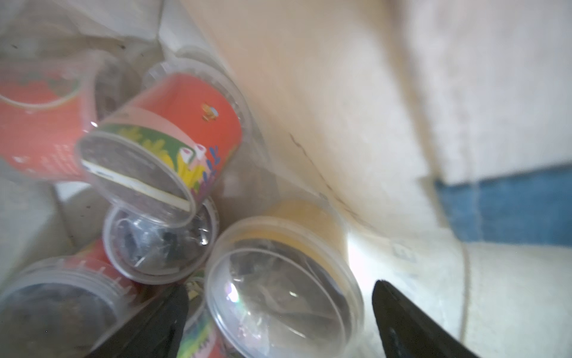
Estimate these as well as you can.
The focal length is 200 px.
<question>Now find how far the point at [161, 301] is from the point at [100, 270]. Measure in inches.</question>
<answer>2.9 inches</answer>
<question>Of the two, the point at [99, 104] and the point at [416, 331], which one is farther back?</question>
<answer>The point at [99, 104]</answer>
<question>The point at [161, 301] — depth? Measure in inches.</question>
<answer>3.1 inches</answer>
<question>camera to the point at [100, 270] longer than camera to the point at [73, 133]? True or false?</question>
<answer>True</answer>
